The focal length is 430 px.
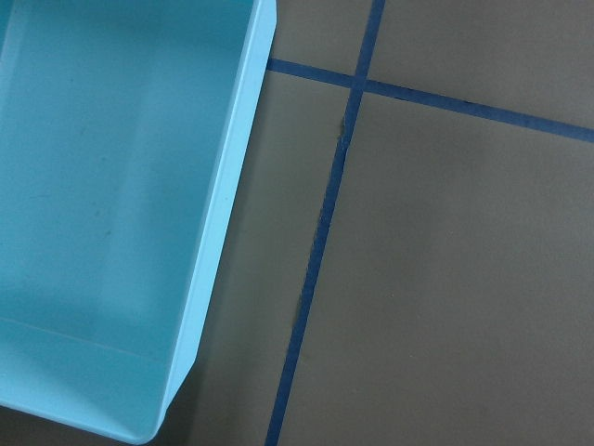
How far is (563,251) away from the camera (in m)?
0.344

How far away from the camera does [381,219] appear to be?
35.1 cm

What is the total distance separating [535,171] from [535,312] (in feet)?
0.373

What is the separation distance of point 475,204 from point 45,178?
1.181 ft

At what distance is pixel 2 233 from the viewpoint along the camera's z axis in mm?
367

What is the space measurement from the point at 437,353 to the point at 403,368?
0.100ft

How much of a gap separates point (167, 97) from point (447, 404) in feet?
1.123

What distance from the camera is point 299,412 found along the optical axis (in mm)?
355

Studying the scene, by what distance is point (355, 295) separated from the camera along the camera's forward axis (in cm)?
35.3

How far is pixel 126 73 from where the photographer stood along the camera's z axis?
0.360m

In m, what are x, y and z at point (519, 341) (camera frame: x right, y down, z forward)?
(0.178, 0.097, 0.346)

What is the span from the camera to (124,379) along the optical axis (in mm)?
319

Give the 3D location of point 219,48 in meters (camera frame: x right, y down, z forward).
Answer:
(-0.065, -0.143, 0.356)

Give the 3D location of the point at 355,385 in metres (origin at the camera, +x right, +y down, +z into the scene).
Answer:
(0.047, 0.134, 0.353)

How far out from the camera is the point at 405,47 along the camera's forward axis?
0.350m

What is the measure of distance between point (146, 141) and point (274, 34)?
139mm

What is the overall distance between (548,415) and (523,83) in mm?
269

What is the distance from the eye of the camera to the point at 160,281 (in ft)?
1.179
